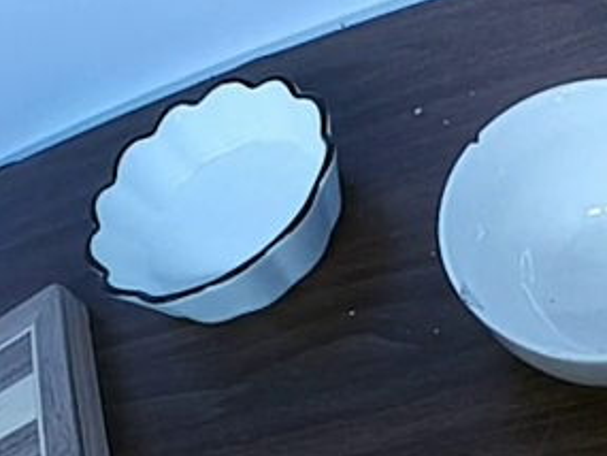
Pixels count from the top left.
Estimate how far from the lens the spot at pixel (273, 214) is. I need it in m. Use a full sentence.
The scene depth at the spot at pixel (273, 214) is 0.374 m.
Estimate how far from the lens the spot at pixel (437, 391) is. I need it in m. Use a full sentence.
The scene depth at the spot at pixel (437, 391) is 0.284 m.
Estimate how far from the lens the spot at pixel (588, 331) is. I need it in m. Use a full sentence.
The scene depth at the spot at pixel (588, 331) is 0.254 m.
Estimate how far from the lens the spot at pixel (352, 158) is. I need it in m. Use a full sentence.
The scene depth at the spot at pixel (352, 158) is 0.385 m.
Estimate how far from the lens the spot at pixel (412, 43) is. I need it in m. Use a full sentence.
The scene depth at the spot at pixel (412, 43) is 0.421 m.
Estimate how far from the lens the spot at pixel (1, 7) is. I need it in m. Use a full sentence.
The scene depth at the spot at pixel (1, 7) is 0.475 m.
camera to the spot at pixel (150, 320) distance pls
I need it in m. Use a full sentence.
The spot at pixel (150, 320) appears at a camera distance of 0.376 m.
